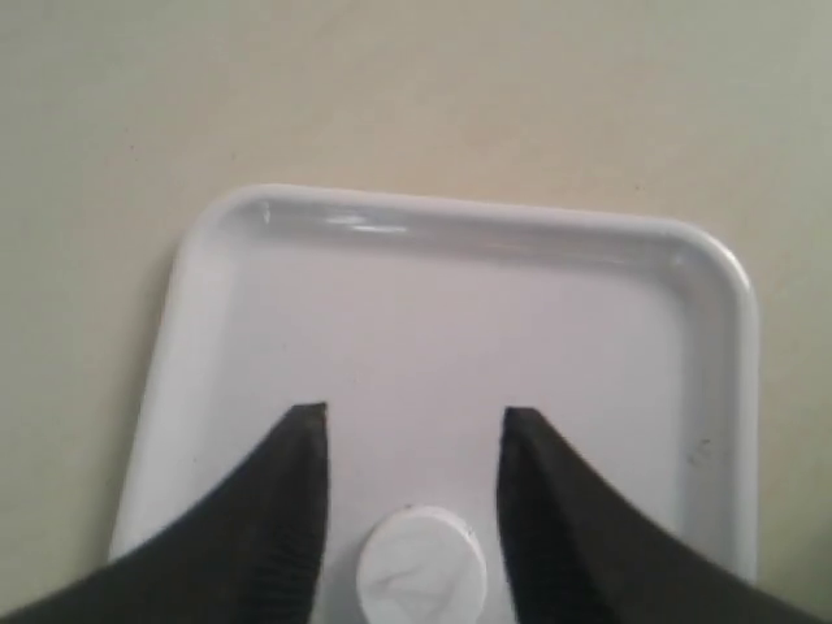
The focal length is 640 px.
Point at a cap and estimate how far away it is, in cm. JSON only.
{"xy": [419, 570], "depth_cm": 20.2}
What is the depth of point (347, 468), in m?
0.219
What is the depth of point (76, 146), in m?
0.257
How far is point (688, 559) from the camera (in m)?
0.072
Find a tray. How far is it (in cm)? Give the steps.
Position in the image: (520, 260)
Endpoints: (145, 390), (756, 445)
Span in pixels = sqrt((756 - 145)^2 + (445 - 390)^2) = 613 px
True span ≈ 20.7 cm
Distance from the camera = focal length * true span / span in pixels = 640 * 20.7 / 613 = 21.6 cm
